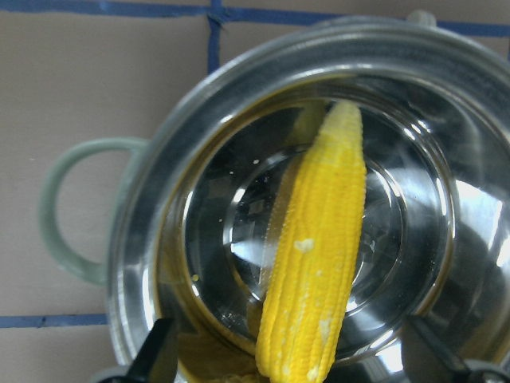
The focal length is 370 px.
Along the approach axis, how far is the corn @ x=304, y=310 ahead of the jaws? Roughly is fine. 6 cm
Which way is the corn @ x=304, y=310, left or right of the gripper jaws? Right
